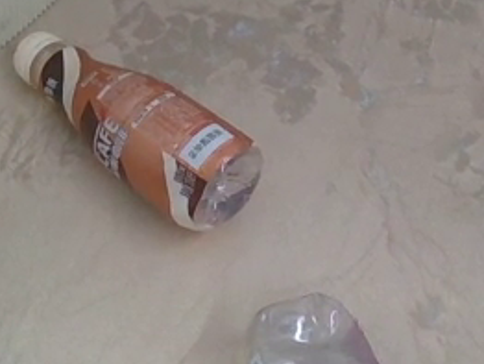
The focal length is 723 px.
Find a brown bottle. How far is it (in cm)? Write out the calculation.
Pixel: (150, 137)
Opposite edges: (104, 165), (161, 81)
Size in the image = √((161 − 104)² + (165 − 81)²) = 102 px
Actual size ≈ 5.5 cm
Depth = focal length × actual size ÷ size in the image = 723 × 5.5 ÷ 102 = 39.0 cm
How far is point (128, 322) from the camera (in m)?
0.367
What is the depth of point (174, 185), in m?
0.366
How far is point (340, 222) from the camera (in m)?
0.431
